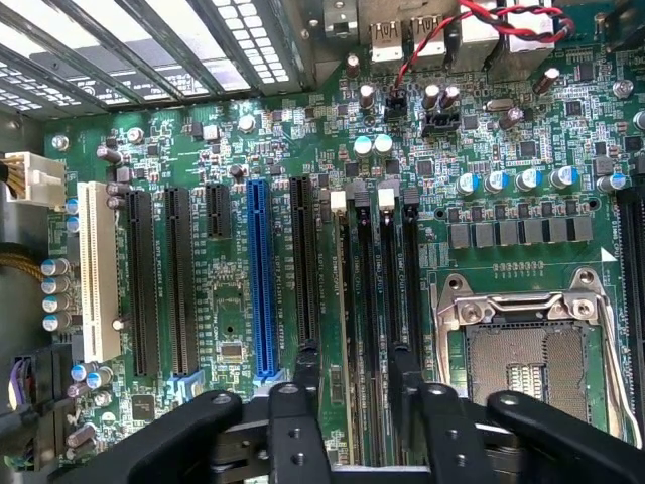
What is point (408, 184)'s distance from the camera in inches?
7.20

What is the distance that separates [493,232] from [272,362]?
0.375ft

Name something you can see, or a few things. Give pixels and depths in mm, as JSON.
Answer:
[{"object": "motherboard", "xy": [503, 141], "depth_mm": 178}, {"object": "ram", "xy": [346, 303], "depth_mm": 183}, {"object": "empty processor socket", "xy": [524, 353], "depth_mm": 173}]

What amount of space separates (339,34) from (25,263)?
184 millimetres

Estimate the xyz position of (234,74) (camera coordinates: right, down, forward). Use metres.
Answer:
(-0.038, -0.075, 0.173)

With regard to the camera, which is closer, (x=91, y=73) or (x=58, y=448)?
(x=91, y=73)

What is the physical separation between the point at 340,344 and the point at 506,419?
0.097 meters

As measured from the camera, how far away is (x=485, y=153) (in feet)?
0.587

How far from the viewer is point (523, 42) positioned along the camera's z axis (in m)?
0.152

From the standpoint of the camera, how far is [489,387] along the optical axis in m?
0.175

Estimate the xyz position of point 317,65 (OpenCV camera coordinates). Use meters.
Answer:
(-0.002, -0.087, 0.189)

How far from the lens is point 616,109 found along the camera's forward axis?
173mm

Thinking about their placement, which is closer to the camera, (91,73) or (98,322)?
(91,73)

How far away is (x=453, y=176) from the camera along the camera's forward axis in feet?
0.593

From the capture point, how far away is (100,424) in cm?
19.9

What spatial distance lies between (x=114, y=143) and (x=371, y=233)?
0.137 m

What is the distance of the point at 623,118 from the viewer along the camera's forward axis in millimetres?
173
